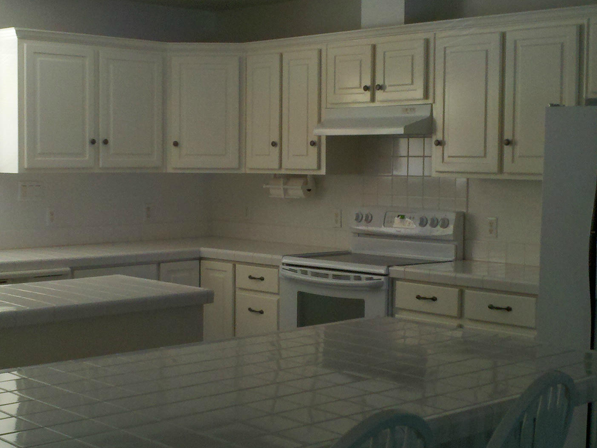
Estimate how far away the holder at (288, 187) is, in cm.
561.0
